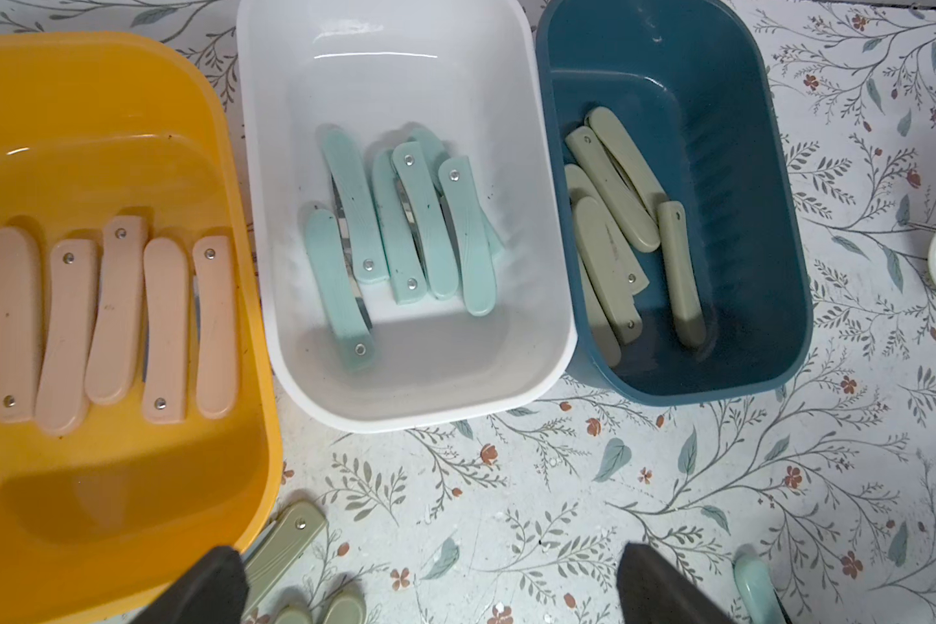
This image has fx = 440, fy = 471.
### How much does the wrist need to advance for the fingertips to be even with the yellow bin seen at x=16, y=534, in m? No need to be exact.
Approximately 0.09 m.

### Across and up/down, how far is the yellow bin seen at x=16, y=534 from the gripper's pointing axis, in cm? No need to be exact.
Shift 22 cm to the left and 11 cm down.

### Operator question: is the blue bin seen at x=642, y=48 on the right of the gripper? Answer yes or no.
Yes

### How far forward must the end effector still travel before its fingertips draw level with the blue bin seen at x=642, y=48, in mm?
304 mm more.

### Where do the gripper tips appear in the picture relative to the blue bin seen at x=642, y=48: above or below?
The gripper tips appear below the blue bin seen at x=642, y=48 in the picture.

